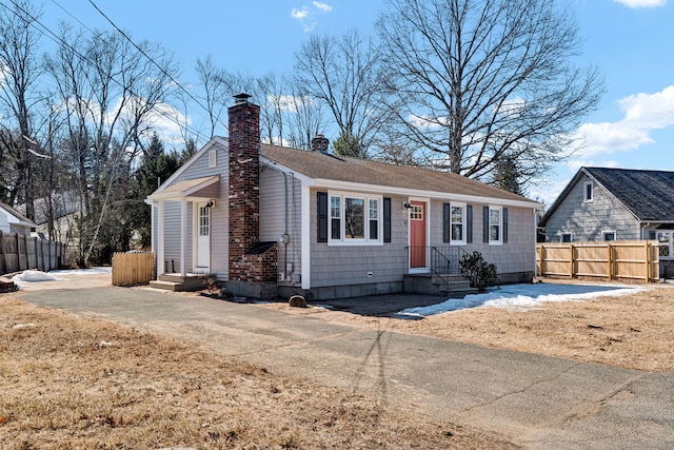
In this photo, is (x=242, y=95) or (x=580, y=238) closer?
(x=242, y=95)

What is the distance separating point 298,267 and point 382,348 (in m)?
5.76

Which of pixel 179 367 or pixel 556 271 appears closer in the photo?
pixel 179 367

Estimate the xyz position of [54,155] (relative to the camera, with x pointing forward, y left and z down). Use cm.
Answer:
(3159, 1688, -415)

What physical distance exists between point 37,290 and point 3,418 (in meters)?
11.9

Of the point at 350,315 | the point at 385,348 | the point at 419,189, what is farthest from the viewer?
the point at 419,189

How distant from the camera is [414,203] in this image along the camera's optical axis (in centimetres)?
1565

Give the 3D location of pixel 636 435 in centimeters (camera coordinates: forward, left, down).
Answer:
(421, -239, 168)

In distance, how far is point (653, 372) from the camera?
6.24 m

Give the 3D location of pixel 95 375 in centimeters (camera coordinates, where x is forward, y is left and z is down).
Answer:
(552, 252, 157)

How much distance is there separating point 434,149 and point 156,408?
27.3 meters

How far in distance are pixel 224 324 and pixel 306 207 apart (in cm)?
421

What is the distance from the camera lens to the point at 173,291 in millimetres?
14523

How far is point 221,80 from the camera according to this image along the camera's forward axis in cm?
3900

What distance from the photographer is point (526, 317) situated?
10211 millimetres

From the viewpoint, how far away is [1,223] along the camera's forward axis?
27391 millimetres

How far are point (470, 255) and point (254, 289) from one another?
280 inches

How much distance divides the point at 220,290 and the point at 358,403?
1004 cm

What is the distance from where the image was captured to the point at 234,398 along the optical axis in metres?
4.88

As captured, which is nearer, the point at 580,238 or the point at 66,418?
the point at 66,418

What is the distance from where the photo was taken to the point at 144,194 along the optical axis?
1282 inches

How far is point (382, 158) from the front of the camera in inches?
1236

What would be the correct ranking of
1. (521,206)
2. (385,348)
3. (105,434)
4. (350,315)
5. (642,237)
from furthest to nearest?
(642,237) > (521,206) > (350,315) > (385,348) > (105,434)
